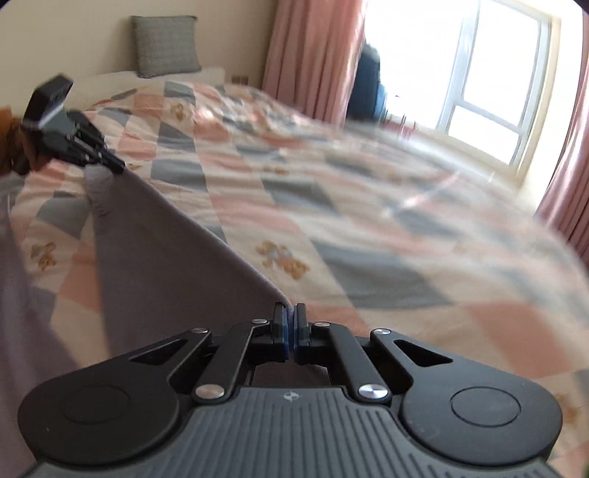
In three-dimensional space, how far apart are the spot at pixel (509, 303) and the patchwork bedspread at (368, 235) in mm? 272 mm
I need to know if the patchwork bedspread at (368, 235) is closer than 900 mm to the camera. Yes
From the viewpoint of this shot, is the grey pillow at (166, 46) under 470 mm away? No
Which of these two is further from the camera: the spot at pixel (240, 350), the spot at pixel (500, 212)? The spot at pixel (500, 212)
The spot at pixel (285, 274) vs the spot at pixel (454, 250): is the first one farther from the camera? No
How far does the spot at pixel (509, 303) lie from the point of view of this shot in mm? 307 mm
